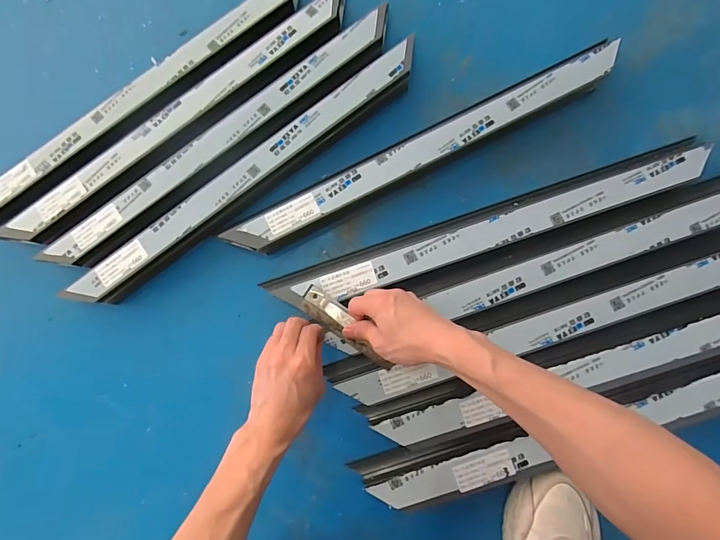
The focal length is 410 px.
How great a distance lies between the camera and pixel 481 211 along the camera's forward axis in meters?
0.572

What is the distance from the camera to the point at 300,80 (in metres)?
0.570

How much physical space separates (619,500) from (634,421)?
0.057 m

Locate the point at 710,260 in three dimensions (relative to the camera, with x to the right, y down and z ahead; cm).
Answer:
(43.5, -1.2, 51.2)

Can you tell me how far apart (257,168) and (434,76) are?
0.985 ft

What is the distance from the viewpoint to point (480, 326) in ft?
1.702

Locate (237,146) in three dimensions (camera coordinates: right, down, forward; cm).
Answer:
(-17.1, -17.2, 56.3)

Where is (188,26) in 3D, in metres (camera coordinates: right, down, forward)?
(-0.276, -0.393, 0.653)

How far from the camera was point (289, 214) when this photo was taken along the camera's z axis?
0.541m

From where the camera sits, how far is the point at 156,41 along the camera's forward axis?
64.5 cm

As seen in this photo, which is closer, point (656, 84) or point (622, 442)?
point (622, 442)

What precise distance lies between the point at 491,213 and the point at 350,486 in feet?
1.342

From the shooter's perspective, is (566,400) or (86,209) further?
(86,209)

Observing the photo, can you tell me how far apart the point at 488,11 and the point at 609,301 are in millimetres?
457

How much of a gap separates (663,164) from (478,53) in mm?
295

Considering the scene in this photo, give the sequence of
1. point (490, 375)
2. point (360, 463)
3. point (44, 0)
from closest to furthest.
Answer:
point (490, 375) → point (360, 463) → point (44, 0)

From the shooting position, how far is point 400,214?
582mm

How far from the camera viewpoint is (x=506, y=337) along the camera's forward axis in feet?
1.674

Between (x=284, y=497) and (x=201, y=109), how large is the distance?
543mm

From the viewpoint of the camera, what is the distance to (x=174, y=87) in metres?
0.579

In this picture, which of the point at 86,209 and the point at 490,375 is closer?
the point at 490,375

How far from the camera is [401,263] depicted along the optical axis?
528mm

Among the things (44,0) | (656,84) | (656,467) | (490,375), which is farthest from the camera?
(44,0)
